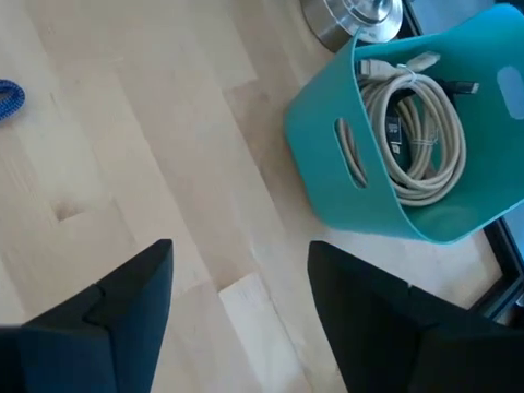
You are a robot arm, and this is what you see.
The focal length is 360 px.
The left/right gap between the gripper fingers and the teal bin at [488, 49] measures 296 mm right.
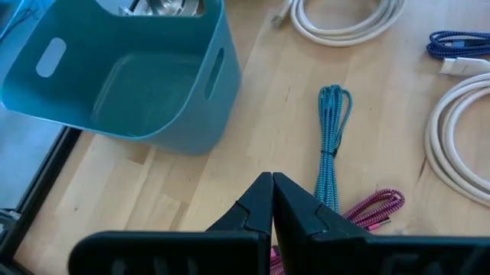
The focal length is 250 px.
The left/right gap between the gripper fingers and the teal bin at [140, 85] measures 189 mm left.
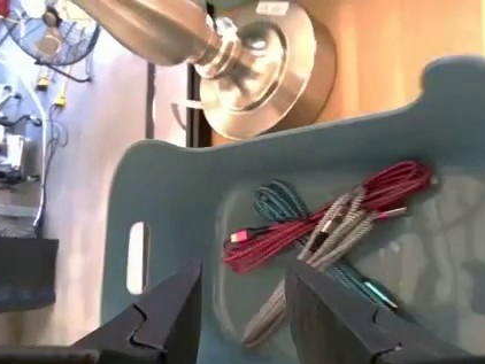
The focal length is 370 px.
The left/right gap between the gripper fingers and the teal bin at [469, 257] measures 151 mm right.
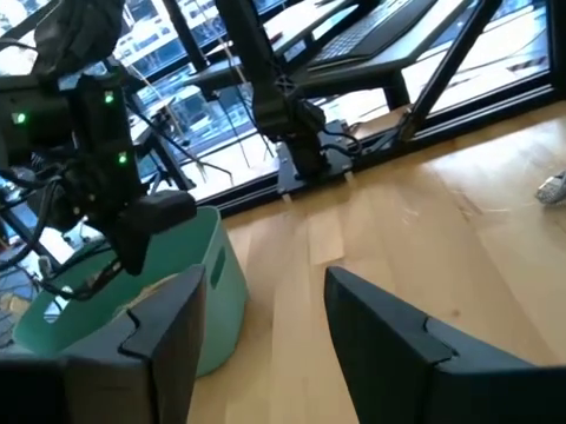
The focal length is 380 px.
The left/right gap between the gripper fingers and the teal bin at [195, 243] measures 59 mm left.
